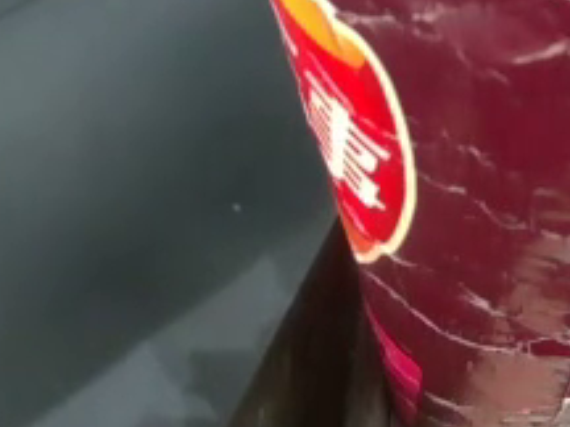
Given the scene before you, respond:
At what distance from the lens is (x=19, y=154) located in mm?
344

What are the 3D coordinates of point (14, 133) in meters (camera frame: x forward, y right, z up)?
(0.349, -0.096, 0.029)

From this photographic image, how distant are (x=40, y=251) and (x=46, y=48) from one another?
0.300 feet

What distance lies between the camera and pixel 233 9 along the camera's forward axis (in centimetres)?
37.1

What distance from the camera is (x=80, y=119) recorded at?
0.350 m

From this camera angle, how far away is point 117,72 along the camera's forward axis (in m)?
0.360

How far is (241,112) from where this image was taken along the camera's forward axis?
0.344 m

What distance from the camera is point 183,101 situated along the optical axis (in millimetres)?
349

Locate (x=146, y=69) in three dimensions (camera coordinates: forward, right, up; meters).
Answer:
(0.359, -0.051, 0.056)

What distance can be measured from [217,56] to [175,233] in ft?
0.263

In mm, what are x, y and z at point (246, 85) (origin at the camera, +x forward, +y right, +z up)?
(350, -13, 50)

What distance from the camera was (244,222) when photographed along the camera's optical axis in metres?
0.318

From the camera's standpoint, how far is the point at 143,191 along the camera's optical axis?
1.083 feet

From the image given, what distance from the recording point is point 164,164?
33.5 cm
